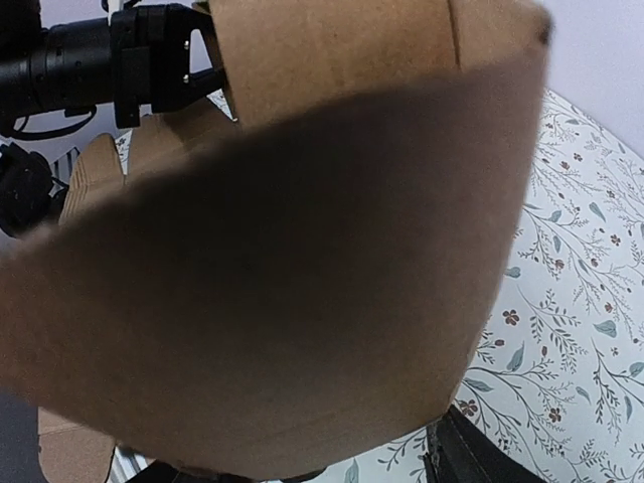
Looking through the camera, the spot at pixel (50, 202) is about 33 centimetres away.
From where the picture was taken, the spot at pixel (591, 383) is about 24 centimetres away.
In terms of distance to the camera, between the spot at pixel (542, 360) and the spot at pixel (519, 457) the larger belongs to the spot at pixel (542, 360).
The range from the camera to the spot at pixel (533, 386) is 25 centimetres.
